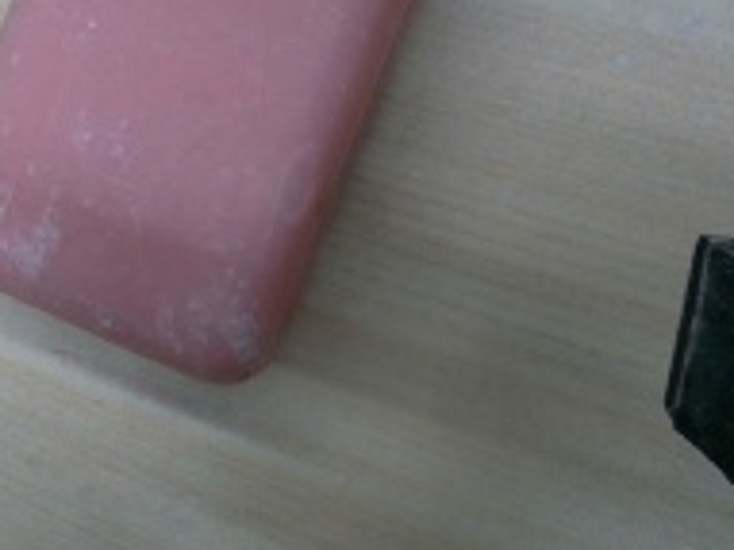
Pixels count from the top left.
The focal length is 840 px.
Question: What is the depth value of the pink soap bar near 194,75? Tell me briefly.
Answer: The pink soap bar near 194,75 sits 107 mm from the camera.

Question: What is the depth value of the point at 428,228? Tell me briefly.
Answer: The point at 428,228 sits 136 mm from the camera.

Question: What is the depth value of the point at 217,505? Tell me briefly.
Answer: The point at 217,505 sits 138 mm from the camera.

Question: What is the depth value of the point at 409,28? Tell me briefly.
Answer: The point at 409,28 sits 135 mm from the camera.

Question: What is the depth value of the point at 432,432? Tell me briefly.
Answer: The point at 432,432 sits 137 mm from the camera.

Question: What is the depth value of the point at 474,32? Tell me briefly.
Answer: The point at 474,32 sits 135 mm from the camera.

